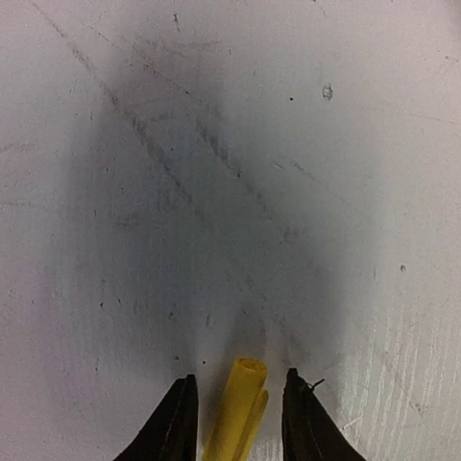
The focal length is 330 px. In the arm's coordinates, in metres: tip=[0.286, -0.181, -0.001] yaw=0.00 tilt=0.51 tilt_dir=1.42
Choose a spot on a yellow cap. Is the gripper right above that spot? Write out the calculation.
Yellow cap: at (244, 399)
Going straight down, the gripper lands at: (244, 390)
Gap right in the picture ≈ 0.000 m
Gap up in the picture ≈ -0.003 m
Picture right, in the arm's axes = (cos(yaw), sin(yaw)) = (cos(0.00), sin(0.00)) = (1.000, 0.000)
Picture up, in the arm's axes = (-sin(yaw), cos(yaw)) = (0.000, 1.000)
Move = gap right × picture right + gap up × picture up = 0.000 × (1.000, 0.000) + (-0.003) × (0.000, 1.000) = (0.000, -0.003) m
New position = tip + move = (0.286, -0.181) + (0.000, -0.003) = (0.286, -0.184) m
Distance to move = √(0.000² + (-0.003)²) = 0.003 m
Lined up (within 0.02 m)? 0.003 < 0.02, so yes
